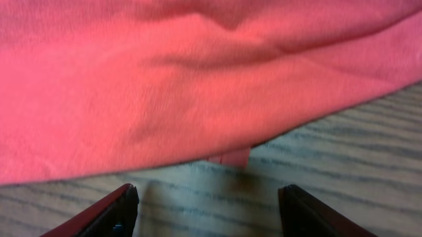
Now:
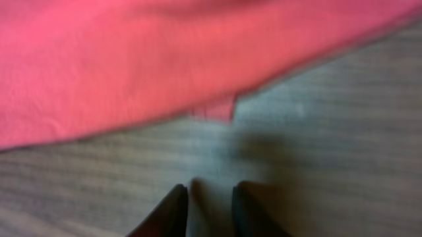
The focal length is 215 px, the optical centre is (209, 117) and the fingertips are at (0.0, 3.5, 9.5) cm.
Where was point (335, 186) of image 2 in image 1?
out of view
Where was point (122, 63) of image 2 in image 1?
[133, 109]
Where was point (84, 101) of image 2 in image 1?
[85, 144]
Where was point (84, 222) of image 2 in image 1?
out of view
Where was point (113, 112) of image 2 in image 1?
[116, 157]
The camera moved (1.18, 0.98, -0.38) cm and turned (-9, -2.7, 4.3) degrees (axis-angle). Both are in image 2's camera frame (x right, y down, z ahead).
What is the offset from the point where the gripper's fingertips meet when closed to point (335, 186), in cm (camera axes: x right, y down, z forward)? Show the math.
Match in image 1: out of view, so can't triangulate
Estimated depth: about 9.2 cm
Right of the camera = (x - centre x) * depth / focal length = (335 - 209) * 9.2 / 215 = 5.4 cm
Down from the camera = (y - centre y) * depth / focal length = (186 - 117) * 9.2 / 215 = 3.0 cm
From the fingertips = (right, down, depth) - fingertips = (5.4, 3.0, 9.2) - (0.0, 3.5, 9.5) = (5.4, -0.5, -0.3) cm
Between the fingers? no
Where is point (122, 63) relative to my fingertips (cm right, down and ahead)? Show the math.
Match in image 1: (133, 109)
Lens distortion: small
With the camera's turn undone = (133, 109) rotated by (9, 2.7, -4.3) degrees = (141, 81)
Shift in x = 141 - 122 = 19 px
Pixels from centre = 141 - 209 = -68 px
Depth = (focal length * move right - pixels from centre * move ahead) / shift = (215 * 1.18 - (-68) * (-0.38)) / 19 = (253.7 - 25.84) / 19 = 227.86 / 19 = 12.0 cm
Right of the camera = (x - centre x) * depth / focal length = (122 - 209) * 12.0 / 215 = -4.9 cm
Down from the camera = (y - centre y) * depth / focal length = (63 - 117) * 12.0 / 215 = -3.0 cm
From the fingertips = (right, down, depth) - fingertips = (-4.9, -3.0, 12.0) - (0.0, 3.5, 9.5) = (-4.9, -6.5, 2.5) cm
Between the fingers? no
